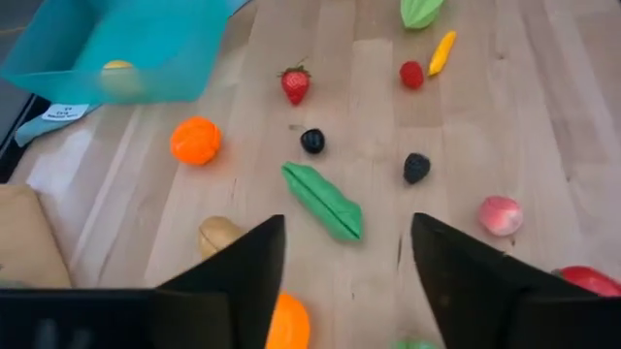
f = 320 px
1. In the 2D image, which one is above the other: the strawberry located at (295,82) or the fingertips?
The strawberry located at (295,82).
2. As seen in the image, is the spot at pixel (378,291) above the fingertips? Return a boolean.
False.
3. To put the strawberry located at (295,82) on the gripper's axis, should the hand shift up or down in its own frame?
Up.
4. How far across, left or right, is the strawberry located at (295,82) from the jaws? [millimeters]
Left: 30 millimeters.
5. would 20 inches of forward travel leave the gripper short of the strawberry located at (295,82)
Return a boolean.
False
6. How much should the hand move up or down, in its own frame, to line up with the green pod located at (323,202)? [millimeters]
Down: 54 millimeters.
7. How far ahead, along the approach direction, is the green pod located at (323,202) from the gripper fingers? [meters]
0.144 meters.
